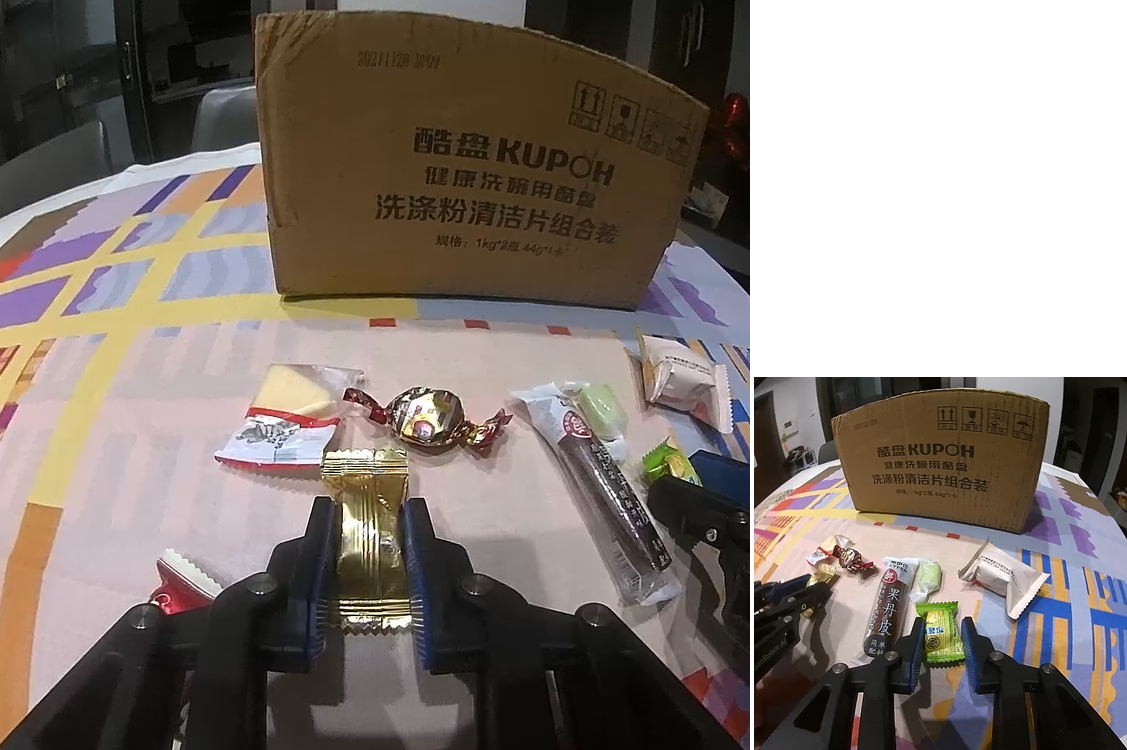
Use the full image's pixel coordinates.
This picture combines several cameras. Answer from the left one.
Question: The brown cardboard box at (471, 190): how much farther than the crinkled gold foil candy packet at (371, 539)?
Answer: 5.9 cm

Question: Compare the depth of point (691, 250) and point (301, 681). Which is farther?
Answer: point (691, 250)

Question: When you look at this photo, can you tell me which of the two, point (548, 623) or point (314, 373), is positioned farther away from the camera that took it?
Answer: point (314, 373)

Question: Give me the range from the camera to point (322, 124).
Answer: 14.4 cm

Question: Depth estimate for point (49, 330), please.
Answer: 20.5 cm

